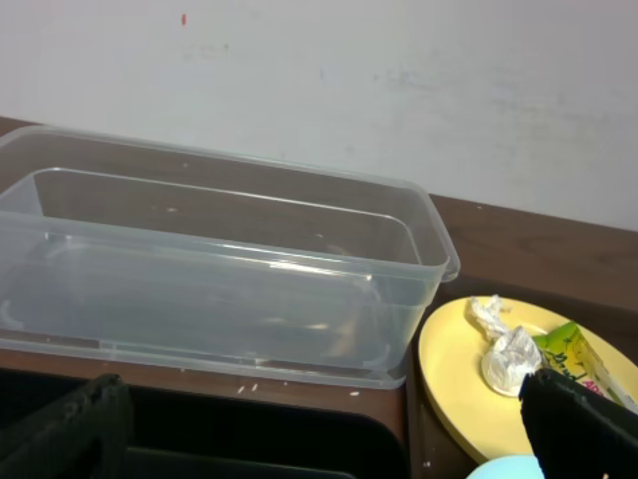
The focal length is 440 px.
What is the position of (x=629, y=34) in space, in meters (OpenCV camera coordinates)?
(0.367, -0.243, 0.506)

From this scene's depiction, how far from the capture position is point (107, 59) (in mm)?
557

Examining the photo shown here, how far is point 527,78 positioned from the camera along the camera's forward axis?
53.8 centimetres

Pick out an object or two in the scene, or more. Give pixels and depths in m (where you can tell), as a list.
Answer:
- yellow plate (455, 375): 0.323 m
- white wall (429, 79): 0.547 m
- brown table (562, 254): 0.531 m
- clear tub (188, 260)
- yellow-green wrapper (575, 360): 0.343 m
- black tray (253, 448): 0.244 m

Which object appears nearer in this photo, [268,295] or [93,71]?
[268,295]

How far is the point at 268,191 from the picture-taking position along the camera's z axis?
0.37 metres

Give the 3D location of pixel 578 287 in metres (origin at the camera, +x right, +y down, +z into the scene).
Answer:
(0.283, 0.053, 0.469)

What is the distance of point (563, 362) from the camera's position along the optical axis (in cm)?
35.0

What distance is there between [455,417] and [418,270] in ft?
0.36

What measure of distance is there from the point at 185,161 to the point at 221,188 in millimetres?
36

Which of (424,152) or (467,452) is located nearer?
(467,452)

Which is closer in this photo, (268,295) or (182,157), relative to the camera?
(268,295)

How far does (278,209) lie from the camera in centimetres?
37.8

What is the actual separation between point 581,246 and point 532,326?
24.7 centimetres

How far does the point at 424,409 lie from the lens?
0.973ft

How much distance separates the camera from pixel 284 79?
1.826ft

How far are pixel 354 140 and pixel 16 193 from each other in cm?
39.3

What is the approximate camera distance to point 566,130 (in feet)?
1.86
